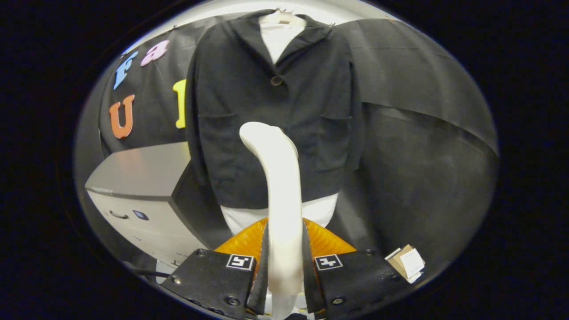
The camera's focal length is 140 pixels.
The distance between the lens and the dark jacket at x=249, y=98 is 23.6 centimeters.
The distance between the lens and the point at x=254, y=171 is 29.1 centimeters.
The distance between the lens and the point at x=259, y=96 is 24.0 centimeters.
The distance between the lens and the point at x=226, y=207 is 30.4 centimeters.
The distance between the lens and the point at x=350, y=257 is 6.0 centimeters.
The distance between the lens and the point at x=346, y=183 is 79.3 centimeters.
